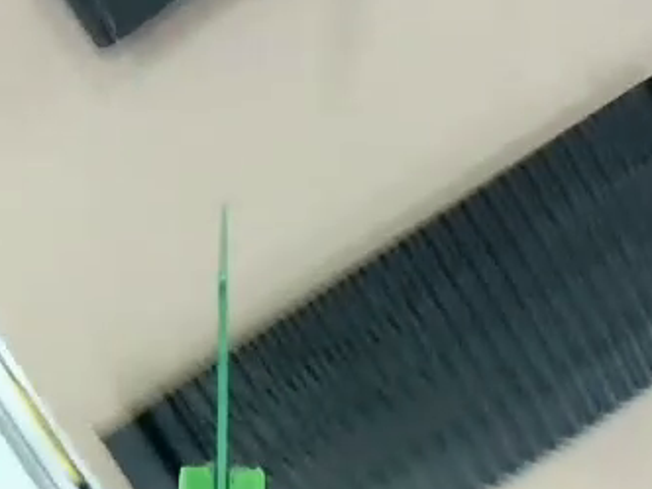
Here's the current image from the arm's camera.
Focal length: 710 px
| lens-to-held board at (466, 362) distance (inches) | 17.9 |
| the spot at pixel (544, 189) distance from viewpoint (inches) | 17.9 |
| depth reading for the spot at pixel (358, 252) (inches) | 18.9 |
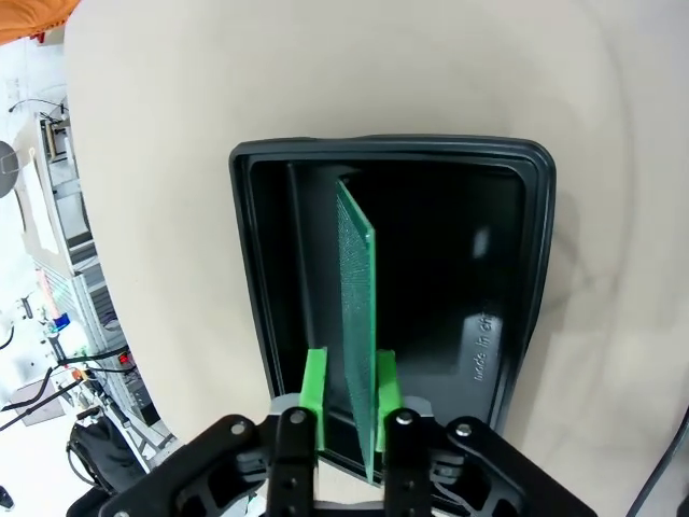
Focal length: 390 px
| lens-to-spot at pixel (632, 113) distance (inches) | 3.9 |
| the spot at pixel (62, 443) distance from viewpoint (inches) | 77.4 |
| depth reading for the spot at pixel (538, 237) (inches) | 4.4 |
